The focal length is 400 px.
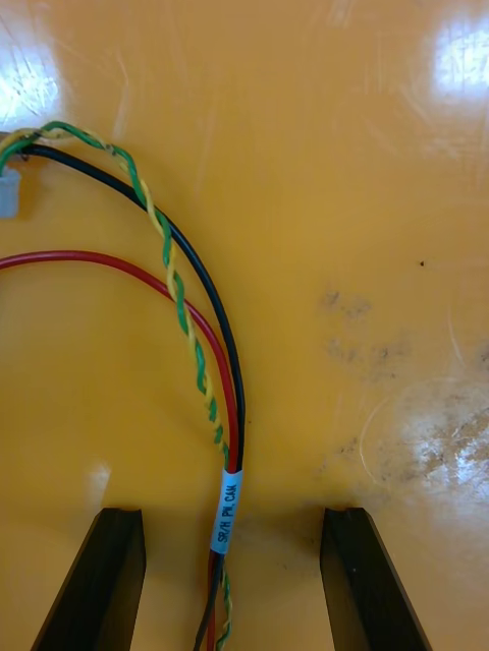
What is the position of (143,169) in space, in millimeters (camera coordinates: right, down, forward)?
(-17, -29, 74)

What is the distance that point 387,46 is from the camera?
68 millimetres

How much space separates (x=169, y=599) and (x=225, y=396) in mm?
65

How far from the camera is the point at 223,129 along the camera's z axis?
0.072 metres

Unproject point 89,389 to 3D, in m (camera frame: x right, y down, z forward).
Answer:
(-0.032, 0.014, 0.088)

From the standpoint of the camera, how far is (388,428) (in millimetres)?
92

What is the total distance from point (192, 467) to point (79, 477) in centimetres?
2.7

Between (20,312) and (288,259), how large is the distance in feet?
0.183

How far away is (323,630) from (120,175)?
5.08 inches

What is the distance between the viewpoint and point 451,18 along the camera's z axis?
6.7 centimetres

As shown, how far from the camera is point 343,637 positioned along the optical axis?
8.1 centimetres

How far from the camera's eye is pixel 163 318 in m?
0.083

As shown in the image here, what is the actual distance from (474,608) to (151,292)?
0.402 feet

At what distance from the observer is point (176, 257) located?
7.9 centimetres

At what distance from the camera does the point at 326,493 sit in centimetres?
9.7

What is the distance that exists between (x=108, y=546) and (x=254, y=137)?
3.47 inches

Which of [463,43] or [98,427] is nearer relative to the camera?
[463,43]

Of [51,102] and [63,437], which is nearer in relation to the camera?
[51,102]

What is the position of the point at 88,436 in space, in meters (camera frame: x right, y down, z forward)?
(-0.034, 0.026, 0.092)

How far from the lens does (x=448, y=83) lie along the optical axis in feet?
0.230
